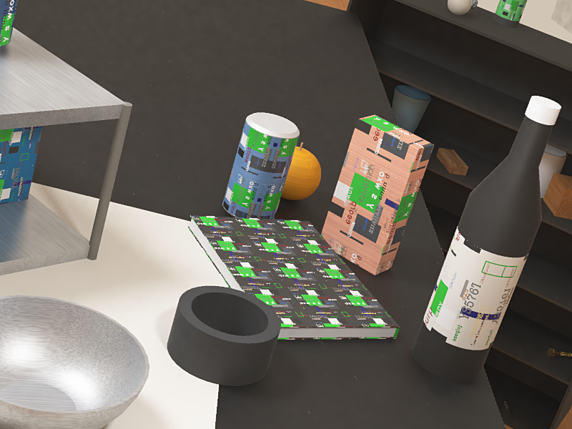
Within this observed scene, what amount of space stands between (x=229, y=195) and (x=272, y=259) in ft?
0.45

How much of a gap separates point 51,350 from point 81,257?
21.5cm

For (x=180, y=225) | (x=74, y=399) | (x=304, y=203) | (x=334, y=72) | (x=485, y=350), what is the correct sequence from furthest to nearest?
(x=334, y=72) → (x=304, y=203) → (x=180, y=225) → (x=485, y=350) → (x=74, y=399)

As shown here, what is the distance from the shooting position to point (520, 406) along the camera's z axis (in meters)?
2.66

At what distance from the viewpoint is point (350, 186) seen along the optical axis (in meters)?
1.41

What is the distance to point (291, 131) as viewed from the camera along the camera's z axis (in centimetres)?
141.4

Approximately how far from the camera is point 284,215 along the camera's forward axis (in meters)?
1.50

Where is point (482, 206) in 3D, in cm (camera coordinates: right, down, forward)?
(19.3, -0.7, 117.6)

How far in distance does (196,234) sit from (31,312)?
34.7 centimetres

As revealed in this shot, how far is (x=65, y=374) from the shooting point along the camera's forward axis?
3.441ft

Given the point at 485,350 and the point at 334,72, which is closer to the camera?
the point at 485,350

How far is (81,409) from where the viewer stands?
1018mm

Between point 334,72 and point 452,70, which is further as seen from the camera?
point 452,70

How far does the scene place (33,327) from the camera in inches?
41.53

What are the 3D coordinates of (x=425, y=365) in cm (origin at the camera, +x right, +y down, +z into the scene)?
(14.5, 15.7, 124.8)

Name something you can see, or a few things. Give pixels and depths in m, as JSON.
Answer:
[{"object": "bottle", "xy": [487, 256], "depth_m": 1.184}, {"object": "book", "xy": [293, 277], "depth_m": 1.317}]

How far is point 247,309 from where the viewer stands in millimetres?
1179

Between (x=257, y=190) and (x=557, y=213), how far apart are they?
3.899ft
